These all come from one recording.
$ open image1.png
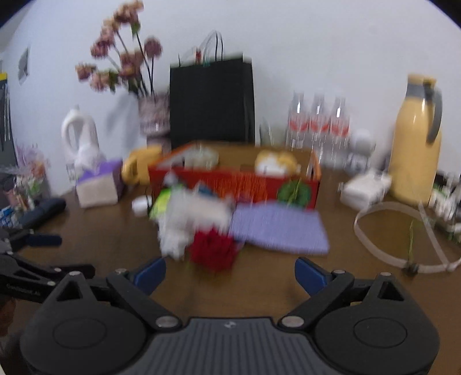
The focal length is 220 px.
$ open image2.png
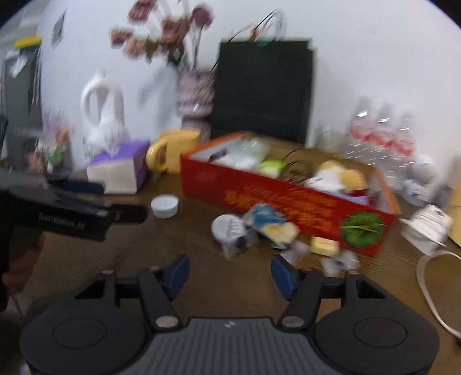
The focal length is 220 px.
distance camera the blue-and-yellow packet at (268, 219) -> 264 millimeters
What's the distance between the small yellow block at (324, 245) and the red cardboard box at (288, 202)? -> 72 millimeters
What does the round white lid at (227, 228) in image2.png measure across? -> 41 millimeters
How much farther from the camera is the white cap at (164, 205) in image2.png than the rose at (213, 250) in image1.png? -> 54 millimeters
